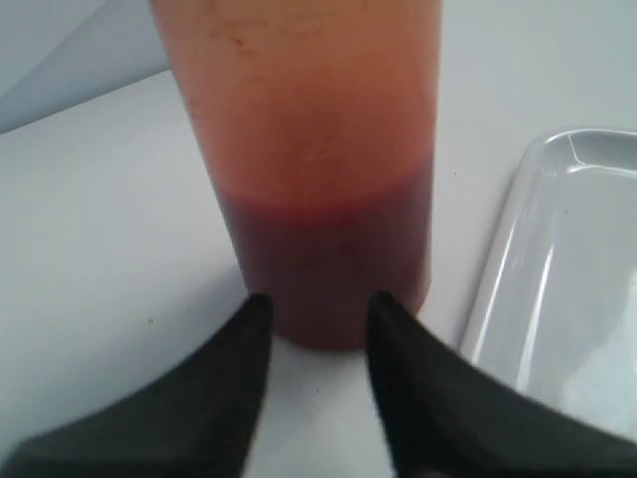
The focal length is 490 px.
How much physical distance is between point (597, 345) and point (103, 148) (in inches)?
10.58

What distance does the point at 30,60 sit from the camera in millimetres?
293

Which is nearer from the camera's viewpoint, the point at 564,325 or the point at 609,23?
the point at 564,325

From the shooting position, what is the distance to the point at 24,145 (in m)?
0.305

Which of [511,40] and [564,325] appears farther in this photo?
[511,40]

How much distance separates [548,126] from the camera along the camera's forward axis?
0.878ft

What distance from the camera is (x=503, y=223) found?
0.688 feet

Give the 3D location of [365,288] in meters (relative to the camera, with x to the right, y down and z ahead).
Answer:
(0.015, 0.022, 0.152)

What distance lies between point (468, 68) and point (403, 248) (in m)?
0.222

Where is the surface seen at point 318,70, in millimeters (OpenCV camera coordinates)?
(0, -31, 103)

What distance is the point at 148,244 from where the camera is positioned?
227mm

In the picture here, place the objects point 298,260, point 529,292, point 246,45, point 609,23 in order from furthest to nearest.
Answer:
1. point 609,23
2. point 529,292
3. point 298,260
4. point 246,45

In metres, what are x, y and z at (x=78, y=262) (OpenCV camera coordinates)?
(-0.108, 0.021, 0.224)

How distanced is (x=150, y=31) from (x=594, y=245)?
0.967 ft

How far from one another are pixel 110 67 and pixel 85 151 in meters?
0.068

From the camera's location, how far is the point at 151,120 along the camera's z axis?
31.3 cm

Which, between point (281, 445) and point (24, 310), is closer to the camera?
point (281, 445)

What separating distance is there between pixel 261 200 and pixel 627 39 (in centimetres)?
31.9

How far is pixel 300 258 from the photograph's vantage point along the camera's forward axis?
14.2 centimetres

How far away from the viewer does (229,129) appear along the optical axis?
118 mm

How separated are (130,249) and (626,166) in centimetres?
23.2

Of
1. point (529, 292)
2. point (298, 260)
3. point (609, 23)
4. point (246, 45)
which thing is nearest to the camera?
point (246, 45)

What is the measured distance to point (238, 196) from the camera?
5.31 inches
